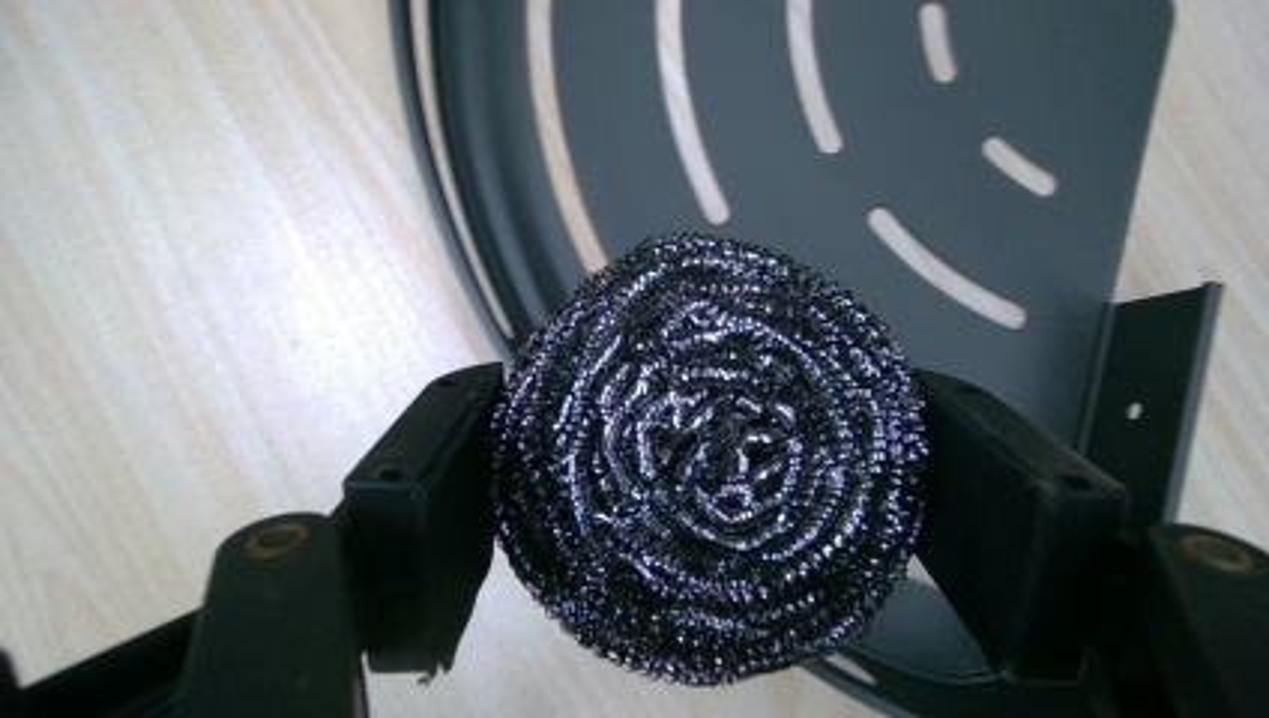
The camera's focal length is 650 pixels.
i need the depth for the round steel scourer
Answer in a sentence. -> I'd estimate 6.7 cm.
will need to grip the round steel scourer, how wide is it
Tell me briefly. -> 4.9 cm wide.
